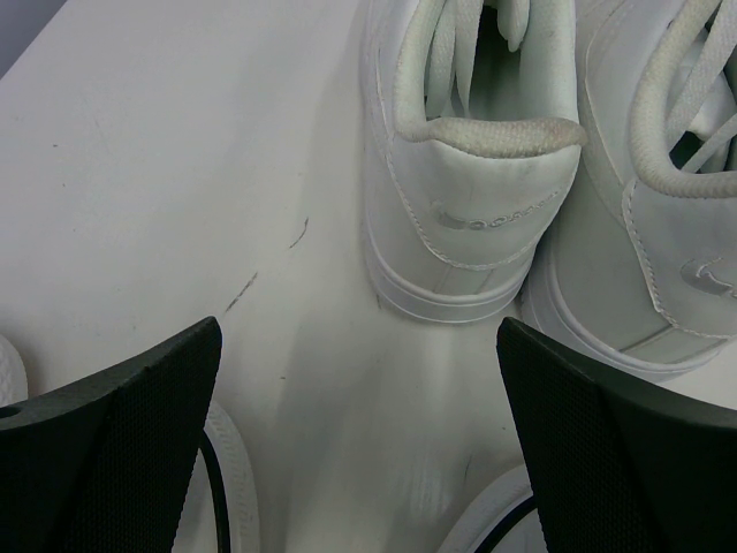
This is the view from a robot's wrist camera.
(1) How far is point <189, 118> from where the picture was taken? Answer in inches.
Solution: 10.4 in
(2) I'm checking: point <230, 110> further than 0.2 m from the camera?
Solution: yes
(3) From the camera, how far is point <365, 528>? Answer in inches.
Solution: 6.7 in
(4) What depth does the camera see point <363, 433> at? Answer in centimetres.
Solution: 18.7 cm
